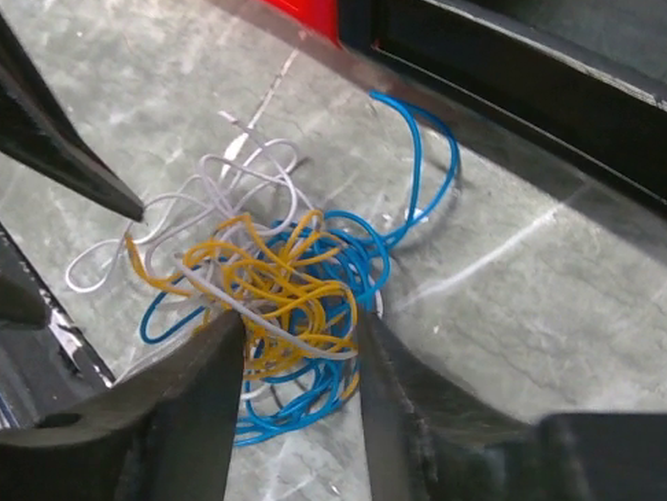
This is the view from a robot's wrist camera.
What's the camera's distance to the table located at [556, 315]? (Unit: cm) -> 15.4 cm.
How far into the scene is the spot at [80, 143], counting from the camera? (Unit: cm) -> 16.1 cm.
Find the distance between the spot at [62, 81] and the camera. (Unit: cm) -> 30.0 cm.
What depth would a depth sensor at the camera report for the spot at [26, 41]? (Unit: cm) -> 32.7 cm.
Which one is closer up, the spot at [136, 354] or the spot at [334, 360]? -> The spot at [334, 360].
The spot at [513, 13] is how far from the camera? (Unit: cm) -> 17.3 cm.
